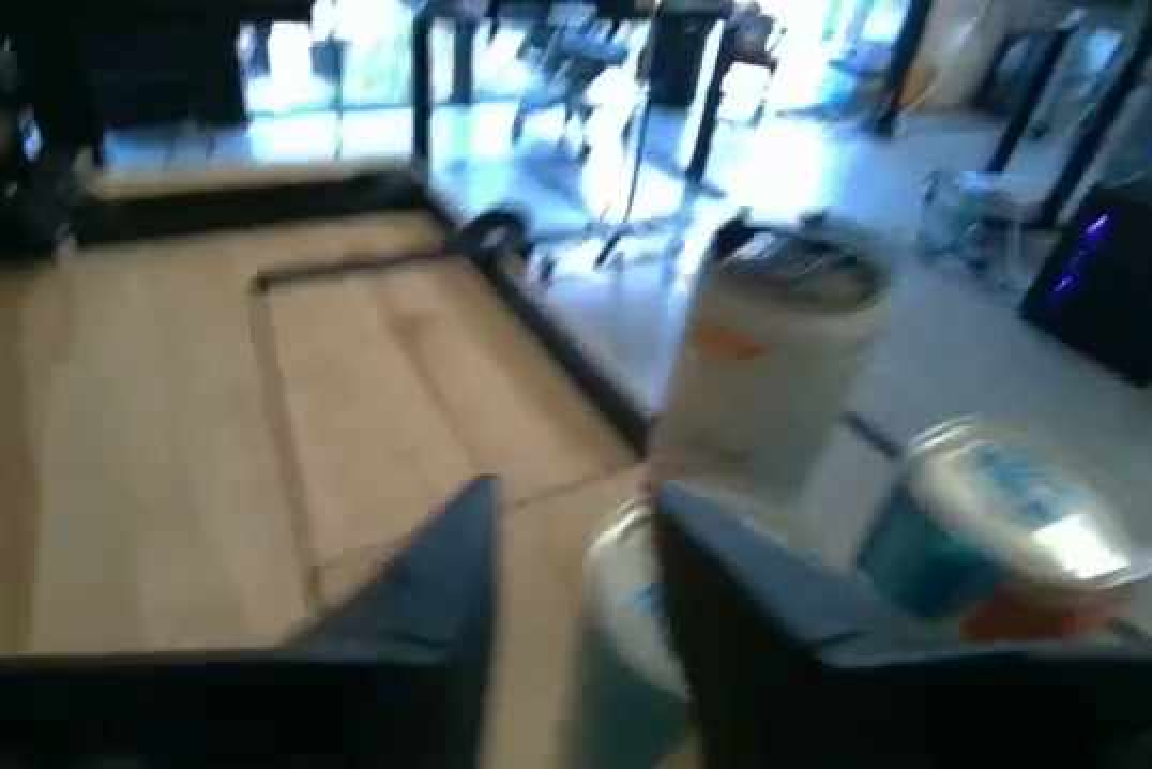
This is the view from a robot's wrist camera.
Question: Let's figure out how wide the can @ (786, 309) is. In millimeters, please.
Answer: 49 millimeters

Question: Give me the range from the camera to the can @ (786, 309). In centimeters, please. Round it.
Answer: 19 centimeters

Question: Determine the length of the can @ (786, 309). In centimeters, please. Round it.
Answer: 9 centimeters

